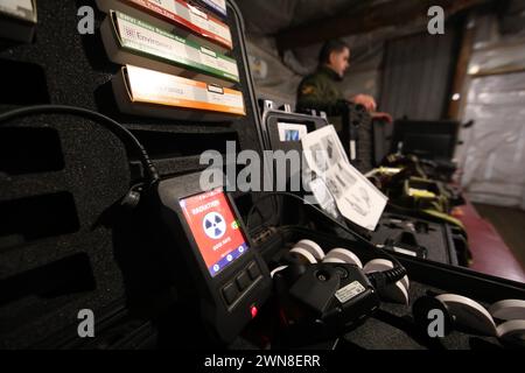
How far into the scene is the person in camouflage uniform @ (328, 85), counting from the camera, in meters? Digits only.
1.783
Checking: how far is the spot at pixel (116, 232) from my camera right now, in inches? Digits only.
15.8
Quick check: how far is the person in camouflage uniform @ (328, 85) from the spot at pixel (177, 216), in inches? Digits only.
65.9
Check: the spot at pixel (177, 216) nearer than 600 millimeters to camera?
yes
